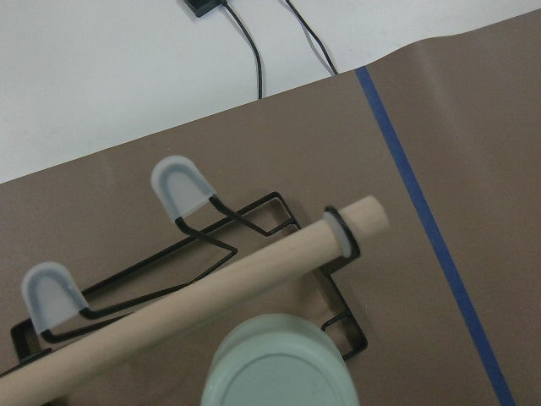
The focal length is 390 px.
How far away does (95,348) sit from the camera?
126mm

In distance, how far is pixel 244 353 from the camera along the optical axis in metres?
0.148

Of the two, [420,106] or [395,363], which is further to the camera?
[420,106]

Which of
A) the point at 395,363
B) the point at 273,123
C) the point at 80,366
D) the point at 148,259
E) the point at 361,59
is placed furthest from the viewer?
the point at 361,59

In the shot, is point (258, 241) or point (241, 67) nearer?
point (258, 241)

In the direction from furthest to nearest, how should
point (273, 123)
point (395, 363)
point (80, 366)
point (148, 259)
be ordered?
point (273, 123) → point (148, 259) → point (395, 363) → point (80, 366)

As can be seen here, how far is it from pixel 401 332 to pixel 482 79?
224 mm

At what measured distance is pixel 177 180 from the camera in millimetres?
158

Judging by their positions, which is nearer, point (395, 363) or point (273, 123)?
point (395, 363)

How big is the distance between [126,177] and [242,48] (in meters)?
0.236

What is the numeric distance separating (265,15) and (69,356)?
1.513 ft

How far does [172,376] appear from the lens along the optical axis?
0.955 ft

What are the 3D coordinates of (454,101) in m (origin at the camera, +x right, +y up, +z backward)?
(0.156, 0.087, -0.332)

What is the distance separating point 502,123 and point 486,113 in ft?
0.050

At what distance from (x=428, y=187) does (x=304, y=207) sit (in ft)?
0.332

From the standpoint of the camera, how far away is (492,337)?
287 mm

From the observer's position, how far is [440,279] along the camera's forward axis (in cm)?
29.9

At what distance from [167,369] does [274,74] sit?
0.336m

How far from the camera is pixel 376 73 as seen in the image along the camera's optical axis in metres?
0.342

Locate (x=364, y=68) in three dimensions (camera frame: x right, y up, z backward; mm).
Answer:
(83, 120, -344)

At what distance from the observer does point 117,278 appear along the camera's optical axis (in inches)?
12.22

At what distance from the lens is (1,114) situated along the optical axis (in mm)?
471

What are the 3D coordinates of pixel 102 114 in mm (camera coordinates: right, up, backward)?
(-198, 107, -464)
